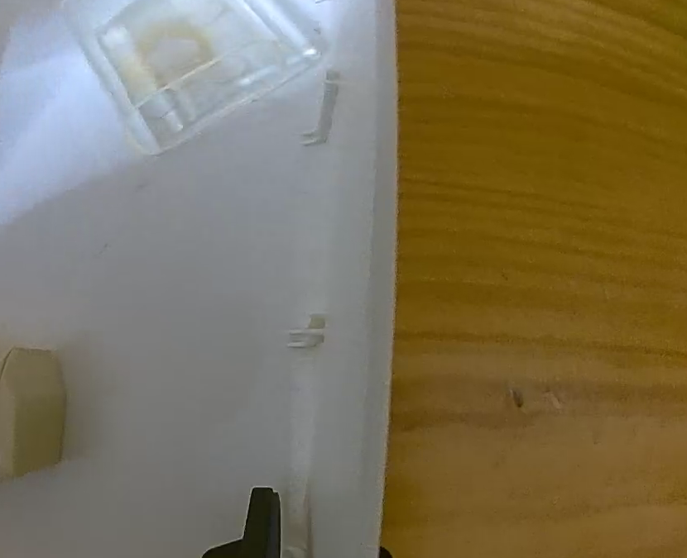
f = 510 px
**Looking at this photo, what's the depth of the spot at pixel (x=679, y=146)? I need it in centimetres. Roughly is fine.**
Roughly 40cm.

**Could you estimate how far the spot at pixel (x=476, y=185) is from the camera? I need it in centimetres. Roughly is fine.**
I'd estimate 37cm.

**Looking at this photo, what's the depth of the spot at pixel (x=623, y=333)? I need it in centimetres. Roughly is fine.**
36cm, roughly.

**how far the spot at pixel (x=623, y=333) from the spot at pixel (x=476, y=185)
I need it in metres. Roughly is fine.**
Approximately 0.16m.

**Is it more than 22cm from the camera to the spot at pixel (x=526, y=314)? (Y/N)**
Y

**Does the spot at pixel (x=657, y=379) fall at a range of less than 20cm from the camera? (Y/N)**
N

